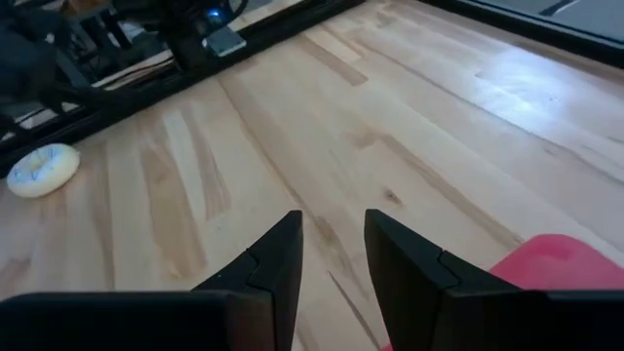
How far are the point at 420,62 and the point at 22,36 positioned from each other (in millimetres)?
430

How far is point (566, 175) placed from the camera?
260 mm

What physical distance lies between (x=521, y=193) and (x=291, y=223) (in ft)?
0.803

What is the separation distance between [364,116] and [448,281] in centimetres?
32.0

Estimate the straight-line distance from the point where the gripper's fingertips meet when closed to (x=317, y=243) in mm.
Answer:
170

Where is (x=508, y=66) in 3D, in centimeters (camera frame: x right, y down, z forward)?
(23.0, -12.4, 36.4)

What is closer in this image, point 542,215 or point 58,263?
point 542,215

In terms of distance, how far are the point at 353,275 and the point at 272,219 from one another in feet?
0.309

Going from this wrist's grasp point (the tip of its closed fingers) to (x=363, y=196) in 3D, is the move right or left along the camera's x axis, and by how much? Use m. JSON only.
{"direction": "right", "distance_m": 0.039}

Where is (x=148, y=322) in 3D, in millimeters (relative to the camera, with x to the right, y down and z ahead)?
(-18, 16, 35)

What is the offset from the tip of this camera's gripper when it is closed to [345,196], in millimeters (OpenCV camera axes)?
(23, 3, 189)

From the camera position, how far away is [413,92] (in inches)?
14.72

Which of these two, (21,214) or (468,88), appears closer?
(468,88)

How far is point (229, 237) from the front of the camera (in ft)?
0.982

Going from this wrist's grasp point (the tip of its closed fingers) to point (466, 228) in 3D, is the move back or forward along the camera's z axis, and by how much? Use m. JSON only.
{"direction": "forward", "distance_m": 0.142}

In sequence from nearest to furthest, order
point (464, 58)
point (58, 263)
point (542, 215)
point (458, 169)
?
point (542, 215) → point (458, 169) → point (58, 263) → point (464, 58)

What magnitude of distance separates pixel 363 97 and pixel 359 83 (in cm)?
3.0

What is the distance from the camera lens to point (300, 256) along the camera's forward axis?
0.095m

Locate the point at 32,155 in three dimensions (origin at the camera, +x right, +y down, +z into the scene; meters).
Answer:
(-0.374, -0.024, 0.423)

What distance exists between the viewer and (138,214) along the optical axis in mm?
347

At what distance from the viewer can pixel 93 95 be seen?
1.509 feet

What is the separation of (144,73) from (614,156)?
658 mm

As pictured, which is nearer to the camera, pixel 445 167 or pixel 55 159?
pixel 445 167

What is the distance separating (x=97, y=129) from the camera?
0.485m

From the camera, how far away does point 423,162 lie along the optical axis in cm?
30.3

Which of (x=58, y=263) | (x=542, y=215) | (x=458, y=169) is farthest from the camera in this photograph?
(x=58, y=263)

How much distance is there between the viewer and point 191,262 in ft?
0.953
